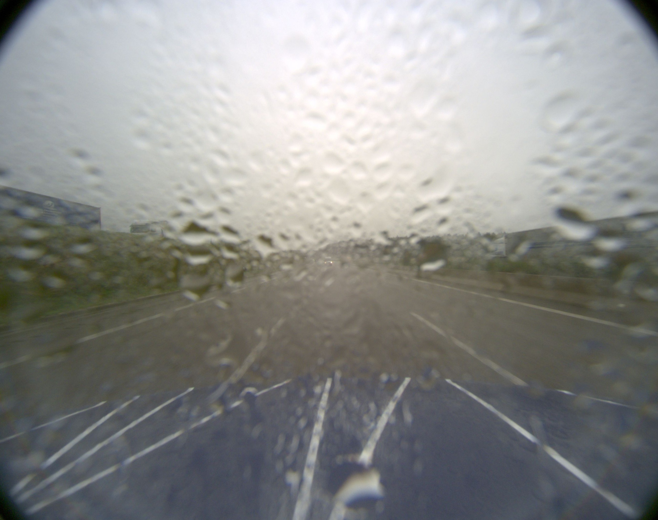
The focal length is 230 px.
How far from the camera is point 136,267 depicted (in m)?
15.3

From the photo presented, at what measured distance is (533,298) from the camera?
8.04m

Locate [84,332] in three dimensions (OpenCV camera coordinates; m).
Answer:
(-6.22, 1.77, 5.86)

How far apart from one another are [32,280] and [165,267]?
862cm

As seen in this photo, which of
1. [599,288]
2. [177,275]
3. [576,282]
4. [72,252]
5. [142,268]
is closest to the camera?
[599,288]

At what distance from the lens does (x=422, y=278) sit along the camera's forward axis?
1757 centimetres

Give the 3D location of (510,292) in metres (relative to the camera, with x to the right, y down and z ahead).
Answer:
(7.05, 1.17, 9.04)

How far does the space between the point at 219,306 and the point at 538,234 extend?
25695 millimetres

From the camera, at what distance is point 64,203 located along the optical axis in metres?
19.2

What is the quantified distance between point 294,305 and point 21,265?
1178 cm

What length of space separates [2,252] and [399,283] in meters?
18.8

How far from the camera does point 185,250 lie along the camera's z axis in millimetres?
24158

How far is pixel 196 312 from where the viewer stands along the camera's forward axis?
25.7ft

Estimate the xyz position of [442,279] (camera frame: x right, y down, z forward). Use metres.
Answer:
(7.13, 1.09, 14.71)

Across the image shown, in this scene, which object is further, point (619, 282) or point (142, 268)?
point (142, 268)

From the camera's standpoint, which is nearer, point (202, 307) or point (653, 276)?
point (653, 276)

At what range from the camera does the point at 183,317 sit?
7.22 m

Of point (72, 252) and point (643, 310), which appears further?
point (72, 252)

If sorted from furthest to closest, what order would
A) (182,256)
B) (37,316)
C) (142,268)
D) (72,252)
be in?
(182,256)
(142,268)
(72,252)
(37,316)

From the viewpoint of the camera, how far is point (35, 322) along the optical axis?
683cm

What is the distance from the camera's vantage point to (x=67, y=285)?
10421 millimetres

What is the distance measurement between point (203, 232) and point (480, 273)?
139ft

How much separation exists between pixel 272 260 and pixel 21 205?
3641 cm
